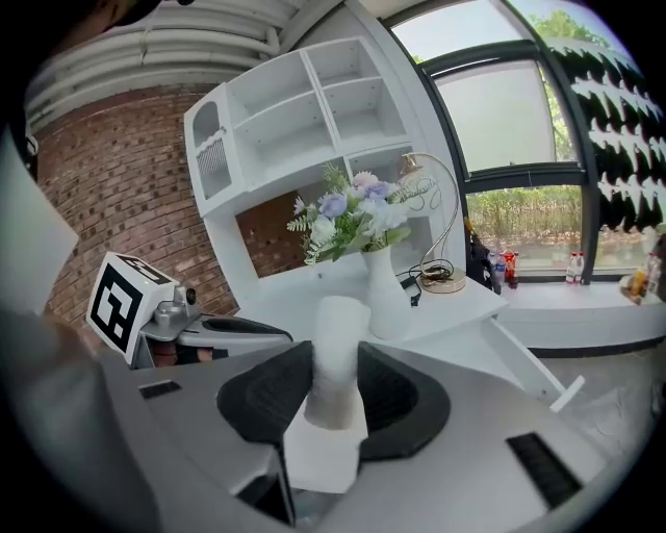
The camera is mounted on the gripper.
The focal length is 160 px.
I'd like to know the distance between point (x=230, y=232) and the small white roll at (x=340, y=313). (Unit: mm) ~929 mm
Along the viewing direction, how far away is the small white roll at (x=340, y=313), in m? ~0.110 m
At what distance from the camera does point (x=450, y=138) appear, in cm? ~66.1 cm
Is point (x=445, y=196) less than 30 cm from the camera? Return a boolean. false
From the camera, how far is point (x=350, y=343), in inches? ~4.1 in
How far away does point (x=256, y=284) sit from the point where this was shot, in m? ~0.916 m
